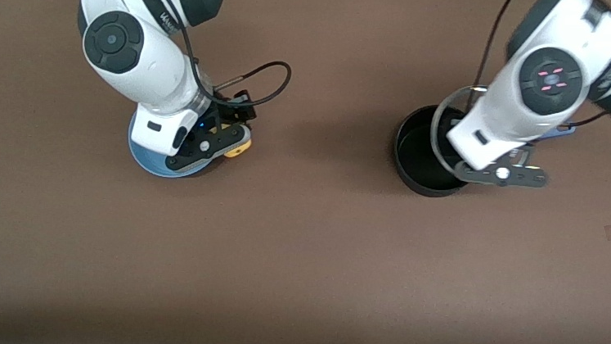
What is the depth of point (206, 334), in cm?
97.8
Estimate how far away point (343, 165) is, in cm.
108.3
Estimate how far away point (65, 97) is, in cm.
113.5
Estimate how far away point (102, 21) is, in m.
0.582
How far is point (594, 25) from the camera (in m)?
0.574
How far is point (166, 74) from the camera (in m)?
0.624
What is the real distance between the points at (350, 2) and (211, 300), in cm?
69.1
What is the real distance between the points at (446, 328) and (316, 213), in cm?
32.2
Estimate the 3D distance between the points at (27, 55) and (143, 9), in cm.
69.9
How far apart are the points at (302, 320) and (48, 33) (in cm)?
83.3
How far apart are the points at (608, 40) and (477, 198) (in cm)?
54.4
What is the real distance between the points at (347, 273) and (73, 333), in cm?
51.6
